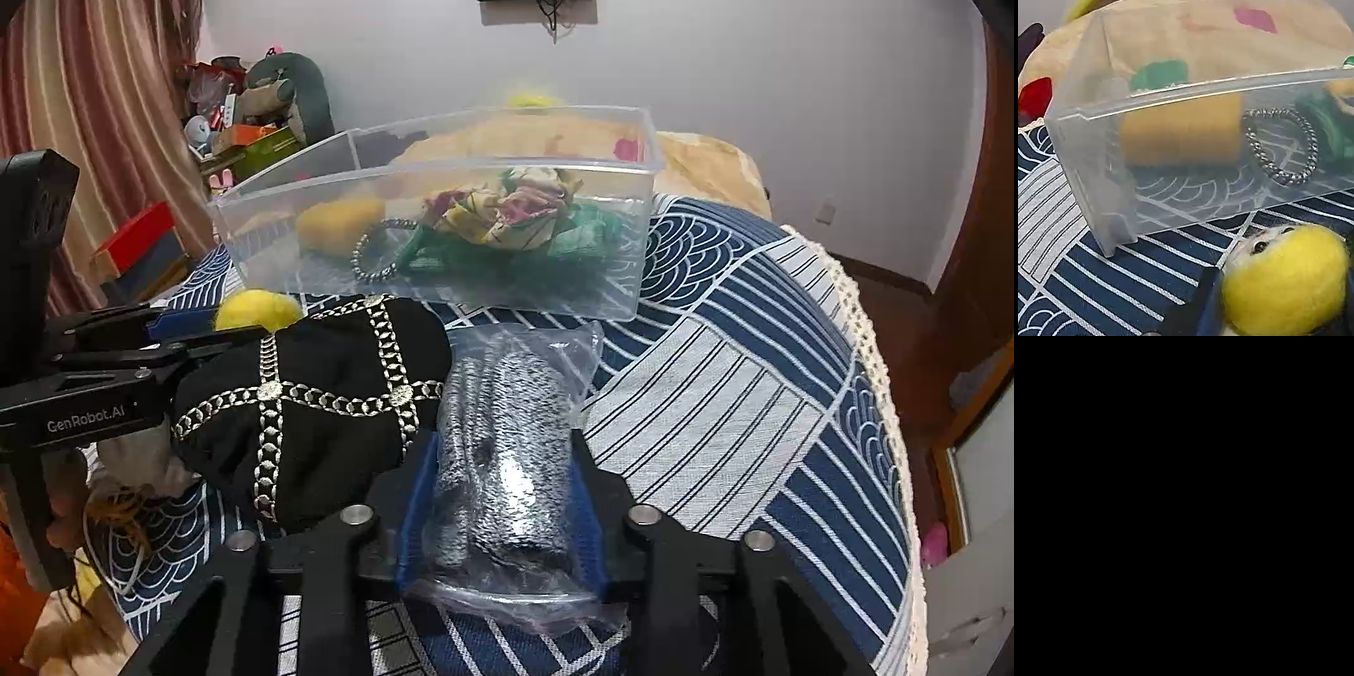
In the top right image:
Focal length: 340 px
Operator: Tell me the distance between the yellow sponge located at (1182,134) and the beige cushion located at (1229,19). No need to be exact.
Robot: Around 0.16 m, point to point.
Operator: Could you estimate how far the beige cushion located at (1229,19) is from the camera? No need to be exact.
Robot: It's about 0.25 m away.
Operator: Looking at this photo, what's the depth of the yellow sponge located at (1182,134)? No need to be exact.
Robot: The camera is 0.13 m from the yellow sponge located at (1182,134).
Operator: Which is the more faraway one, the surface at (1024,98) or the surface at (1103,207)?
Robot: Probably the surface at (1024,98).
